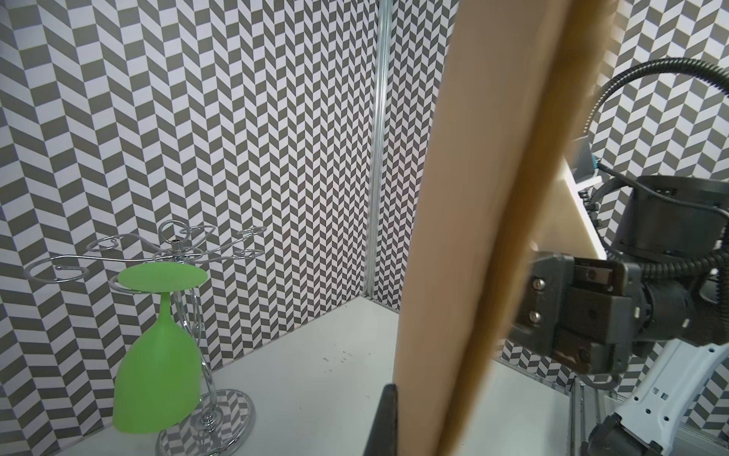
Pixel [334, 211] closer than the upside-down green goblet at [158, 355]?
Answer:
no
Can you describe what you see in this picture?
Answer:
A green goblet hangs upside down from a shiny wire rack on a white surface, with a tan object close to the camera, black robotic hardware on the right, and walls covered in a grey and white geometric pattern.
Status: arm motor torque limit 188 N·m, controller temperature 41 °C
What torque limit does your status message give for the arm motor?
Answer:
The arm motor torque limit is 188 N·m.
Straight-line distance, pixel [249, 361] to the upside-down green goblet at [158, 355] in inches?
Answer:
Taking depth into account, pixel [249, 361] and the upside-down green goblet at [158, 355] are 13.7 inches apart.
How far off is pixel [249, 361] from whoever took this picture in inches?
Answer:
Pixel [249, 361] appears at a camera distance of 24.2 inches.
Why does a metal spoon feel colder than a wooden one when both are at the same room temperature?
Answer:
Metal conducts heat away from your hand faster than wood does, so it feels colder.
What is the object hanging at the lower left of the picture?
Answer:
An upside-down green goblet
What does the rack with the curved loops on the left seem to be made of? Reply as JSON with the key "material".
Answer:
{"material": "metal"}
